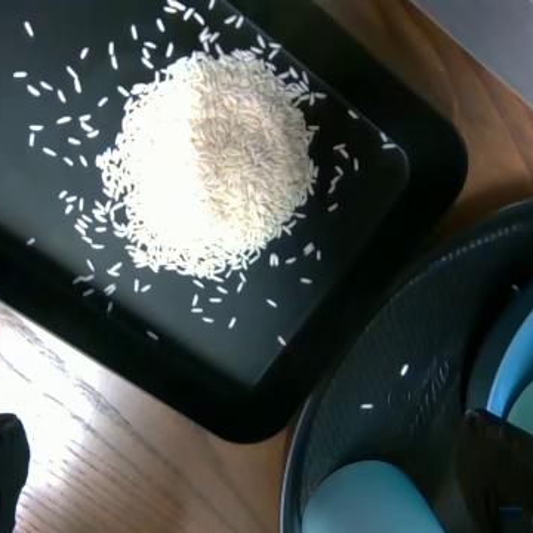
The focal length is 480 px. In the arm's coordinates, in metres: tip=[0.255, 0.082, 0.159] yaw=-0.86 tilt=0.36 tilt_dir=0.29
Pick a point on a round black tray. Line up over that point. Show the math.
Round black tray: at (453, 293)
Where the gripper would land: (193, 290)
Offset right in the picture ≈ 0.149 m
Offset up in the picture ≈ -0.004 m
Picture right, in the arm's axes = (cos(yaw), sin(yaw)) = (cos(-0.86), sin(-0.86)) = (0.652, -0.758)
Picture up, in the arm's axes = (-sin(yaw), cos(yaw)) = (0.758, 0.652)
Move = offset right × picture right + offset up × picture up = 0.149 × (0.652, -0.758) + (-0.004) × (0.758, 0.652) = (0.094, -0.116) m
Goal = tip + move = (0.255, 0.082) + (0.094, -0.116) = (0.349, -0.034) m
Length of the move = √(0.094² + (-0.116)²) = 0.149 m
Lined up before the move (within 0.02 m)? 0.149 ≥ 0.02, so no
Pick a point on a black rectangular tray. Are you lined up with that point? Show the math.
Black rectangular tray: at (236, 387)
Where the gripper would land: (193, 290)
Offset right in the picture ≈ 0.023 m
Offset up in the picture ≈ -0.055 m
Picture right, in the arm's axes = (cos(yaw), sin(yaw)) = (cos(-0.86), sin(-0.86)) = (0.652, -0.758)
Picture up, in the arm's axes = (-sin(yaw), cos(yaw)) = (0.758, 0.652)
Move = offset right × picture right + offset up × picture up = 0.023 × (0.652, -0.758) + (-0.055) × (0.758, 0.652) = (-0.027, -0.053) m
Goal = tip + move = (0.255, 0.082) + (-0.027, -0.053) = (0.228, 0.029) m
Length of the move = √((-0.027)² + (-0.053)²) = 0.059 m
Lined up (within 0.02 m)? 0.059 ≥ 0.02, so no
